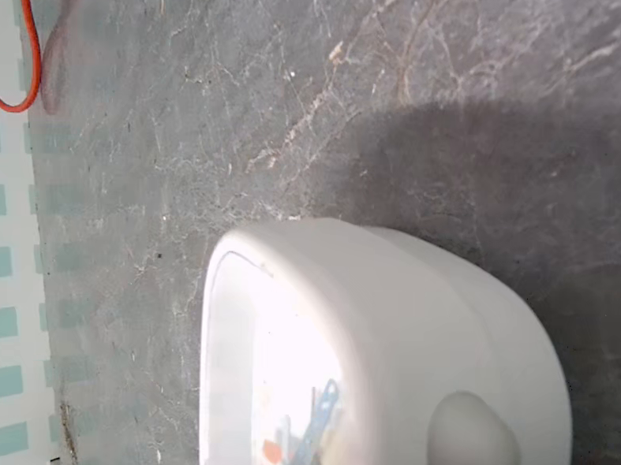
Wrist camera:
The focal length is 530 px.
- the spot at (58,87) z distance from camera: 471 mm
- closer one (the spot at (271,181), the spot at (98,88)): the spot at (271,181)
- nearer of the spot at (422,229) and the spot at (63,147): the spot at (422,229)
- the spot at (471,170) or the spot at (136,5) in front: the spot at (471,170)
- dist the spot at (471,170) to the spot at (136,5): 239 mm
